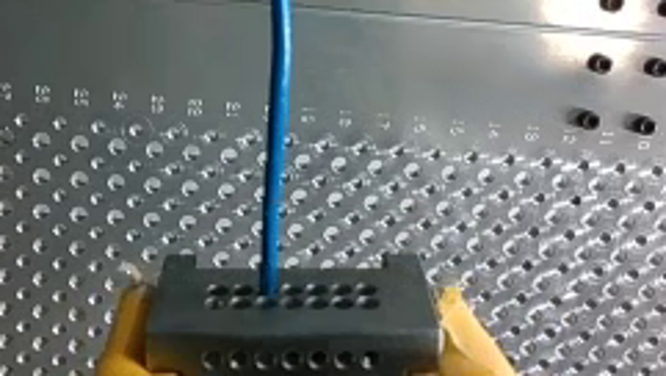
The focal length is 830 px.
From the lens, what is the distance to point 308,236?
0.461 meters

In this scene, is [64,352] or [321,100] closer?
[321,100]

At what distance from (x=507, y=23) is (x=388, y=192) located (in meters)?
0.107

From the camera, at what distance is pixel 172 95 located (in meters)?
0.433

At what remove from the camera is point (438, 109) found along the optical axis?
0.445 meters

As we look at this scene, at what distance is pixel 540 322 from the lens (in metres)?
0.485

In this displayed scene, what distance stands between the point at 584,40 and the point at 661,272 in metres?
0.141

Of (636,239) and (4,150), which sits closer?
(4,150)

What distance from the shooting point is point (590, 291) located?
0.482m

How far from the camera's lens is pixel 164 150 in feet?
1.448

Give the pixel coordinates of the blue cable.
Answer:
(280,81)

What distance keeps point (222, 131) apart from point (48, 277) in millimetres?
130

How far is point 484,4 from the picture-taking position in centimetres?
43.0

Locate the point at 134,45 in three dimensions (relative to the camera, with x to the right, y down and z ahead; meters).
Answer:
(-0.102, -0.073, 0.424)

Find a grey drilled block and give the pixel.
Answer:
(291, 324)

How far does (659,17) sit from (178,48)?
0.246 m

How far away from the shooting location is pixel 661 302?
19.15 inches

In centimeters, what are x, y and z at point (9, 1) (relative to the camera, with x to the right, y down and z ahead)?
(-16.3, -9.4, 41.3)
